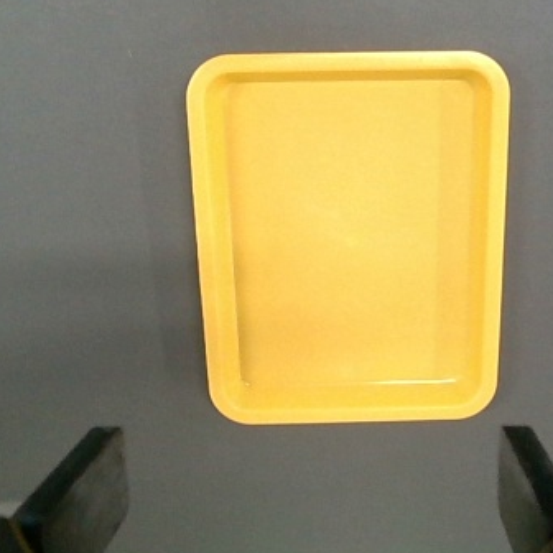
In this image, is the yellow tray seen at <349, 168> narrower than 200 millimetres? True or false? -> False
